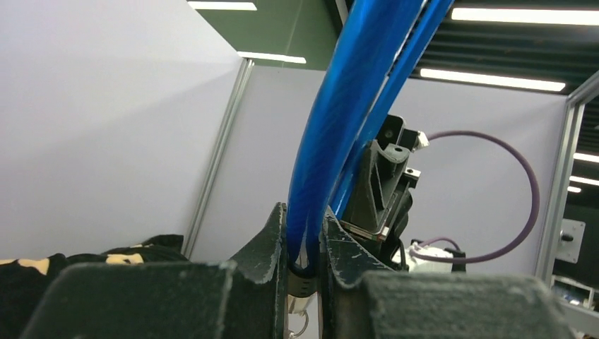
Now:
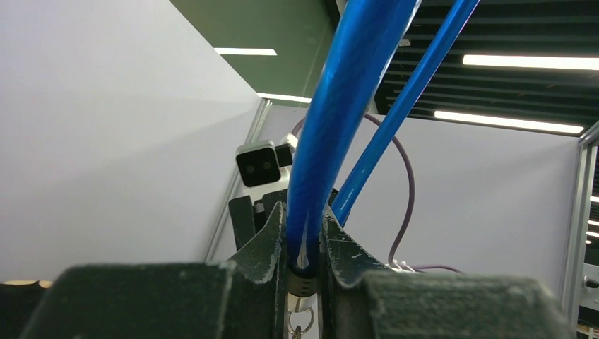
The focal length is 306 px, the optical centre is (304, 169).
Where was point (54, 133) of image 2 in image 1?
[14, 102]
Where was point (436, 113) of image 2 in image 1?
[422, 71]
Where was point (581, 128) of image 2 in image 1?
[566, 86]
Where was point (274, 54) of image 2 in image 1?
[254, 8]
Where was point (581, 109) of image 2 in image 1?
[567, 66]
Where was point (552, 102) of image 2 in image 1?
[538, 58]
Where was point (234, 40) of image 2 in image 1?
out of view
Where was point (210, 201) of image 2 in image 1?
[194, 169]
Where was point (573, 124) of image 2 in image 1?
[559, 81]
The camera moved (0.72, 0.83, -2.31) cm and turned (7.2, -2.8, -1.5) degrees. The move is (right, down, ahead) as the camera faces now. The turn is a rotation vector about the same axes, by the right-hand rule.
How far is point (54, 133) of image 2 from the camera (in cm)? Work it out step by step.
In image 1: (14, 102)
Lens distortion: small
Without the rotation = (14, 102) rotated by (-7.2, 2.8, 1.5) degrees = (48, 137)
Parallax in x = 48 - 54 = -6 px, too small to triangulate
Estimated depth ≈ 63.0 cm
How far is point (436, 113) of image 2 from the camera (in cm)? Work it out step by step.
In image 1: (422, 71)
Lens distortion: small
Without the rotation = (422, 71) rotated by (-7.2, 2.8, 1.5) degrees = (438, 114)
Parallax in x = 438 - 436 = 2 px, too small to triangulate
Estimated depth ≈ 307.0 cm
